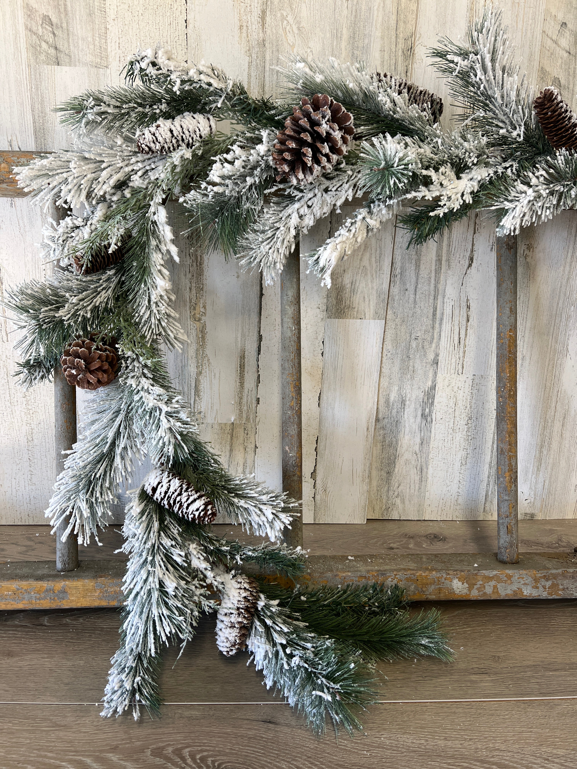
Where along the depth axis is the snow-covered pine branch @ (153, 604), counting from the camera? Round it. Tell me briefly. Answer: 56 centimetres from the camera.
Looking at this photo, what's the depth of the brown pinecone @ (312, 139)? Round it. Tell me briefly. Answer: It's about 58 centimetres away.
How far do you reckon the snow-covered pine branch @ (153, 604) is from the brown pinecone @ (312, 139)? Round it. Tell me briefly. Answer: 42 centimetres
How far is point (62, 331) from me, looking through this camera? Round it. Tell me briefly. Answer: Roughly 61 centimetres.
